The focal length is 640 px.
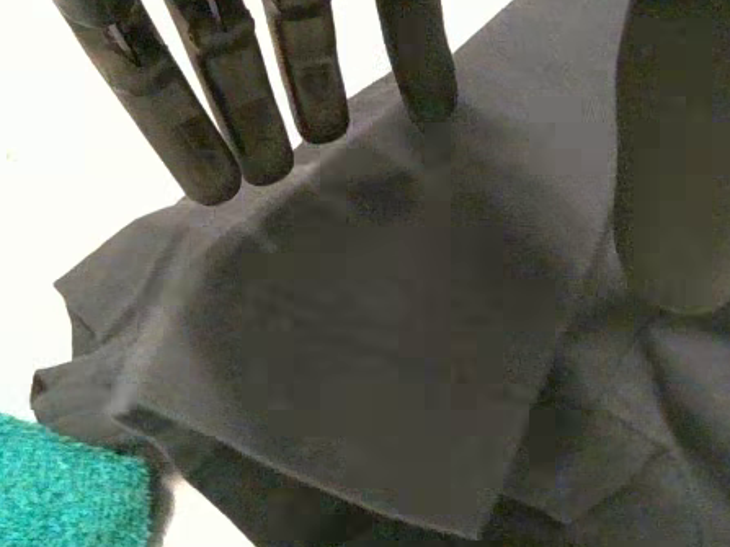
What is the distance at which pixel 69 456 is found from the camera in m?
0.23

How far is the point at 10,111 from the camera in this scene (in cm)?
56.0

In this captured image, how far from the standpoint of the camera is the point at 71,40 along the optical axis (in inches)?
22.39

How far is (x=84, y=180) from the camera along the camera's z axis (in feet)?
2.00

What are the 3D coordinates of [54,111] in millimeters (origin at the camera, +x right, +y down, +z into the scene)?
(-275, -144, 579)

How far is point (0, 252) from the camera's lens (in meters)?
0.59

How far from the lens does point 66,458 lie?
0.23 metres

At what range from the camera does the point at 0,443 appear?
0.746 feet

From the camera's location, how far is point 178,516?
10.22 inches

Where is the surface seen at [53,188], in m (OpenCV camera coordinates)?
(-0.284, -0.078, 0.598)

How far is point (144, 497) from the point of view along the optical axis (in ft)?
0.80
